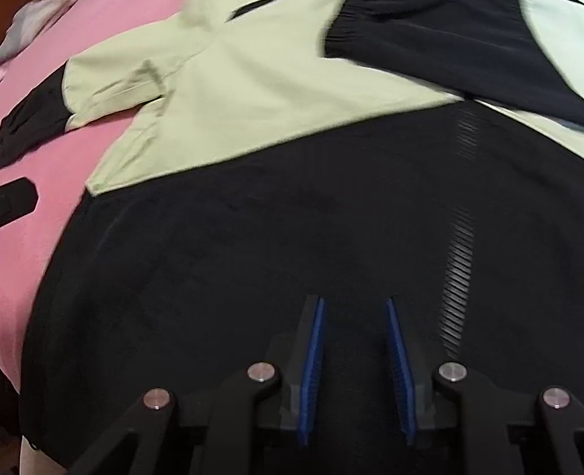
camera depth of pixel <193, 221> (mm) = 206
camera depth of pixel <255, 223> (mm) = 193
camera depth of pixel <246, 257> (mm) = 186
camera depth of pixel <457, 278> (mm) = 150
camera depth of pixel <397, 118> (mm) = 200
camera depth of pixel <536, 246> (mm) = 143
